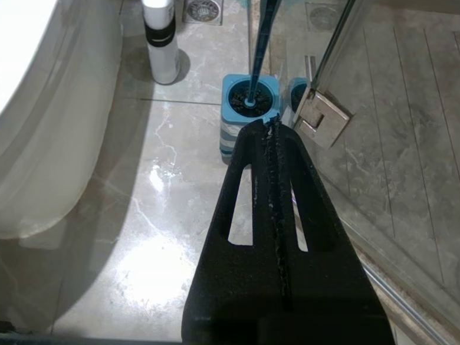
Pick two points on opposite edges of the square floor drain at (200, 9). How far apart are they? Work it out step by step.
True size ~ 9.3 cm
Endpoints: (184, 8), (221, 11)
Size in the image = sqrt((221 - 184)**2 + (11 - 8)**2) = 37 px
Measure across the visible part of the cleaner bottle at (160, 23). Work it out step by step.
True size ~ 5.6 cm
Endpoints: (144, 25), (175, 22)
Size in the image = sqrt((175 - 144)**2 + (25 - 22)**2) = 31 px
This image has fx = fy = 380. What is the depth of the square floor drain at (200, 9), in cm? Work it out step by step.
Depth = focal length * true size / size in the image = 380 * 9.3 / 37 = 95.5 cm
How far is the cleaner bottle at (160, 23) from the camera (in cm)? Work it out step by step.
Depth = focal length * true size / size in the image = 380 * 5.6 / 31 = 68.6 cm
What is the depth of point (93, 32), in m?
0.614
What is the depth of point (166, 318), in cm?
64.2
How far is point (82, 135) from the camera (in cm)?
65.5
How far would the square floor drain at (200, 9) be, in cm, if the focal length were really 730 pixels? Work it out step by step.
Depth = focal length * true size / size in the image = 730 * 9.3 / 37 = 183.5 cm
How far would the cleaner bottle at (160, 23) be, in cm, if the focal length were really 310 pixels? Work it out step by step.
Depth = focal length * true size / size in the image = 310 * 5.6 / 31 = 56.0 cm
